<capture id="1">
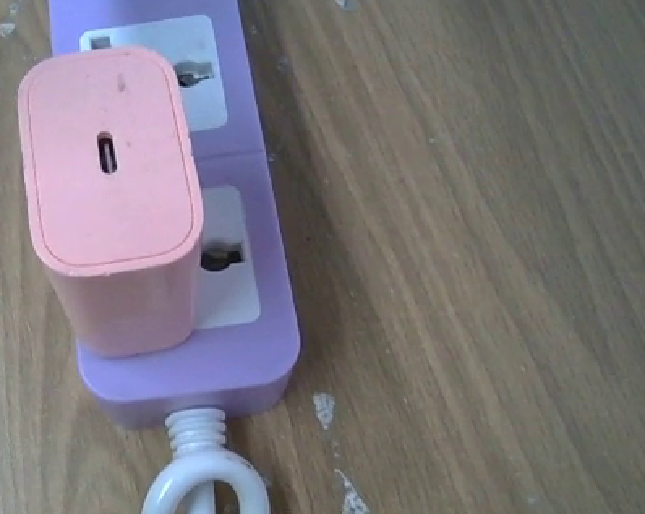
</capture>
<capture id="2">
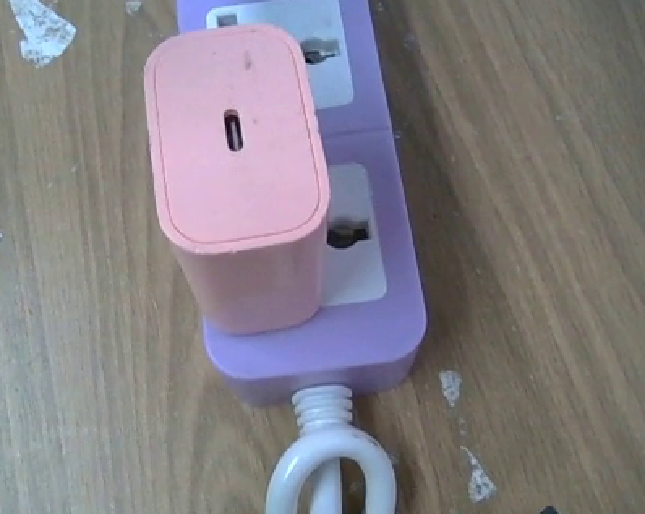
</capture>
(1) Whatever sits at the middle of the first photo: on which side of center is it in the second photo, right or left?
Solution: Right.
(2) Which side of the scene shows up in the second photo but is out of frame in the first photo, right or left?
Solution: Left.
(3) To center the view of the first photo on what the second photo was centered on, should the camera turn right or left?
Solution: Left.
